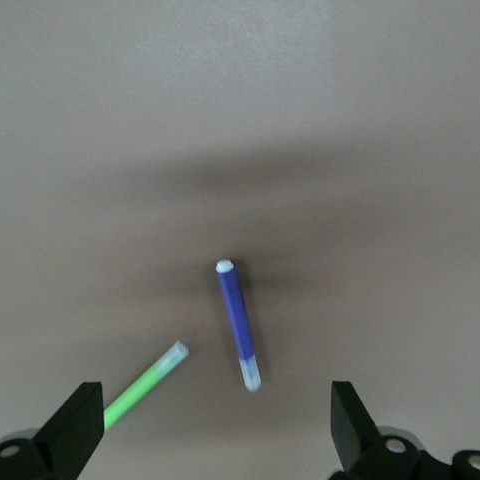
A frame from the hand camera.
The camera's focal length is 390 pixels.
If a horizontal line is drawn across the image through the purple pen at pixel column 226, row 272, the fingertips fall below it.
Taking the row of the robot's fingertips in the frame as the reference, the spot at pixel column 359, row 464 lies below it.
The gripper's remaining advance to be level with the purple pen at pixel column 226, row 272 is 16.6 cm.
